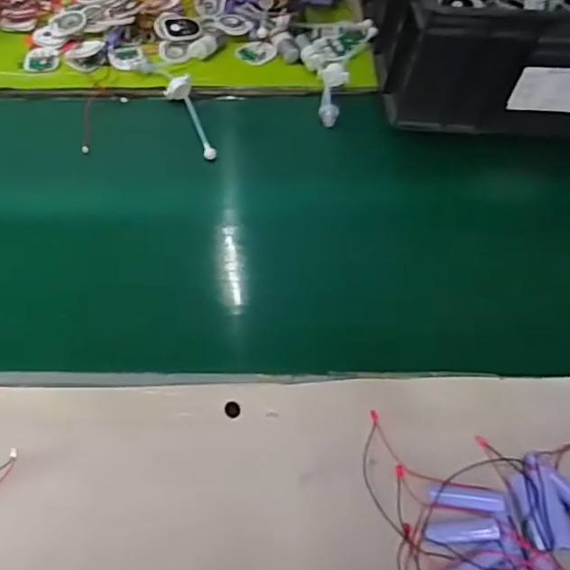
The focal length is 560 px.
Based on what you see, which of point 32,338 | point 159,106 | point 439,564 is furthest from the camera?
point 159,106

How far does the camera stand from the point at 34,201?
0.613 metres

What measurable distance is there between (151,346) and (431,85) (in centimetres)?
45.3

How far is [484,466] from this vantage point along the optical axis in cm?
52.1

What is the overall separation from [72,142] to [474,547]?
56.3cm

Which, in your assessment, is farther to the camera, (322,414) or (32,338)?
(32,338)

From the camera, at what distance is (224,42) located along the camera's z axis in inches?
31.71

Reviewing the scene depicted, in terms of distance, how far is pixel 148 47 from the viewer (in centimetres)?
77.2

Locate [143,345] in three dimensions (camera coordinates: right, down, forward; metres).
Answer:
(-0.173, 0.069, 0.672)

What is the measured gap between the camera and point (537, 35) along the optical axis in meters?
0.620

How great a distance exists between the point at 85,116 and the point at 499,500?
1.926 feet

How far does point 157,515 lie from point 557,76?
63.1 cm

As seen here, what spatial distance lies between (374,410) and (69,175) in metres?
0.418

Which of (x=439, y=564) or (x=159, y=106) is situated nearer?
(x=439, y=564)

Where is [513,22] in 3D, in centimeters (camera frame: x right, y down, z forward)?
(22.7, -27.3, 59.4)

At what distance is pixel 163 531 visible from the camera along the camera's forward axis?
0.449m

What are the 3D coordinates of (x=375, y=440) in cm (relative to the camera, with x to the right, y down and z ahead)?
(6.5, 11.9, 51.6)

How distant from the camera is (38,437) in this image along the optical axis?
457mm

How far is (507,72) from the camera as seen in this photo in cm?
67.1

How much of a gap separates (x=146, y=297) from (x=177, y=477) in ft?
0.843

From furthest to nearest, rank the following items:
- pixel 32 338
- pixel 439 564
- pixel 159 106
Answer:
pixel 159 106 > pixel 32 338 > pixel 439 564

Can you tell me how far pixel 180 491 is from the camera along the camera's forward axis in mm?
465
